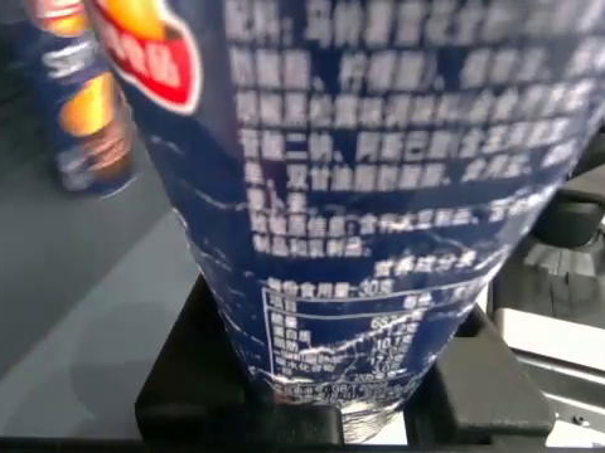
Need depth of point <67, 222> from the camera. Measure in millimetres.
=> 329 millimetres
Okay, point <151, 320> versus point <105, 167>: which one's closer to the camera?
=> point <151, 320>
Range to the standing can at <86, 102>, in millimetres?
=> 282 millimetres
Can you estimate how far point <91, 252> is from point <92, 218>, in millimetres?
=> 39 millimetres
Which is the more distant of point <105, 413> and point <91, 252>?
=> point <91, 252>
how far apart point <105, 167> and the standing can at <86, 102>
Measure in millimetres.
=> 61 millimetres
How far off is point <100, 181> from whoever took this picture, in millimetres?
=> 335 millimetres
